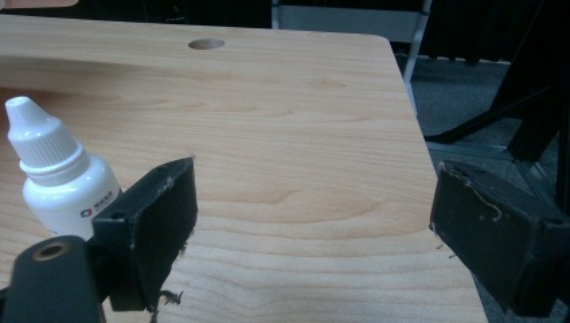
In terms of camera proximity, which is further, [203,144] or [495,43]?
[495,43]

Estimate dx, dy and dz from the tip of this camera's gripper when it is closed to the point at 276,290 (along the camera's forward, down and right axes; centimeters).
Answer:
(2.1, 5.2, -1.3)

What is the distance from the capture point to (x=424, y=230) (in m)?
0.161

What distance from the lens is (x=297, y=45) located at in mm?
402

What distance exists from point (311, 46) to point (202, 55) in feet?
0.479

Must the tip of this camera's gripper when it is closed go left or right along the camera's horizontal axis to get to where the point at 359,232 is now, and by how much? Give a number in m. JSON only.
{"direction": "right", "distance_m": 0.032}

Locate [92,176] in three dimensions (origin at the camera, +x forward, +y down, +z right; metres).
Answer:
(0.114, 0.006, -0.076)

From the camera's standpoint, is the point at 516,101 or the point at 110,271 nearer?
the point at 110,271

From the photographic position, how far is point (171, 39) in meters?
0.420

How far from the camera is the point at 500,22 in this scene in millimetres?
1810

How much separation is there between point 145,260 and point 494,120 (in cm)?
158.2

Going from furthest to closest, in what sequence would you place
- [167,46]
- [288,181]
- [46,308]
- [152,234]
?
1. [167,46]
2. [288,181]
3. [152,234]
4. [46,308]

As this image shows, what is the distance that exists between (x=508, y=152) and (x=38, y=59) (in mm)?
1706

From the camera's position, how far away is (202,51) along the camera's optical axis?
37.9cm

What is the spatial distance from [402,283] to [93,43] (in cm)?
47.7

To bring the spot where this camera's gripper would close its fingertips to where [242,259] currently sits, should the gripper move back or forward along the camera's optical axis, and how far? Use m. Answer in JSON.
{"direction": "forward", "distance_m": 0.033}

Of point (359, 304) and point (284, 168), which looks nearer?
point (359, 304)

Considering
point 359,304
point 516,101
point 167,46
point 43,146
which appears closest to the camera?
point 43,146

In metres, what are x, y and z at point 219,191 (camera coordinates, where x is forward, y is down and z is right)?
(0.182, 0.019, -0.040)

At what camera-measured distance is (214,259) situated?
145 millimetres

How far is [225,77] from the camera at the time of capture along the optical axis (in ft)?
1.033

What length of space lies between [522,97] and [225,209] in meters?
1.531

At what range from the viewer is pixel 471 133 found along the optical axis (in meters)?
1.362

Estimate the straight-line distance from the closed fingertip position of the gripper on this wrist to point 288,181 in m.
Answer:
0.078

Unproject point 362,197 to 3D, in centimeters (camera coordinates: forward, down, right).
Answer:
(18.0, 2.2, 4.8)

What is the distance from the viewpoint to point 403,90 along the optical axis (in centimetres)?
29.7

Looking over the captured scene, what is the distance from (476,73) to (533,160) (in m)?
1.053
